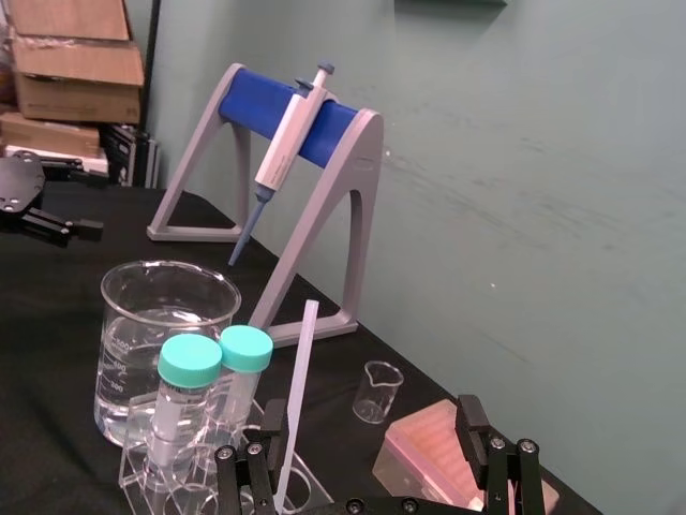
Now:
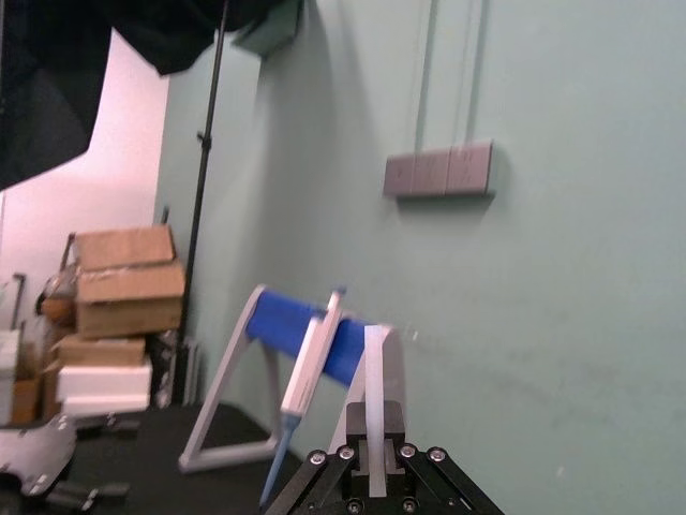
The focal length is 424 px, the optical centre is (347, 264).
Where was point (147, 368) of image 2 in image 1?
[103, 160]
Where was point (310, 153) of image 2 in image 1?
out of view
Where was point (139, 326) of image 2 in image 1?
[92, 114]
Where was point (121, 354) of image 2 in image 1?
[73, 141]
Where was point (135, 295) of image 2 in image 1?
[86, 76]
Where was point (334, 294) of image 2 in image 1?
[321, 72]
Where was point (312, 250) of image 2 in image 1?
[292, 49]
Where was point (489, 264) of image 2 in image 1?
[479, 86]
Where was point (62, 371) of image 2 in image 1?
[8, 148]
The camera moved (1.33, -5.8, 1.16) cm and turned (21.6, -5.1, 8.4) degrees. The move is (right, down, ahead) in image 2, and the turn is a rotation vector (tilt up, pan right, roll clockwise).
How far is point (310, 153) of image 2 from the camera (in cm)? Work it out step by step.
Same point in image 1: out of view, so can't triangulate
Depth by eye: about 126.7 cm
